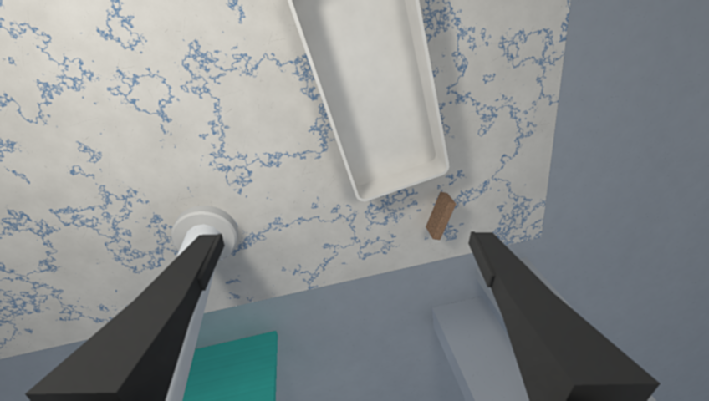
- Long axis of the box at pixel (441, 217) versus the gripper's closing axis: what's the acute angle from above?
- Approx. 75 degrees
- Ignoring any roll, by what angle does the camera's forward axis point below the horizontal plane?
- Approx. 60 degrees
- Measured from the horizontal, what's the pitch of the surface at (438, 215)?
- Approx. 89 degrees
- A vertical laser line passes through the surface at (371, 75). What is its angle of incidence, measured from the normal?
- Approx. 0 degrees
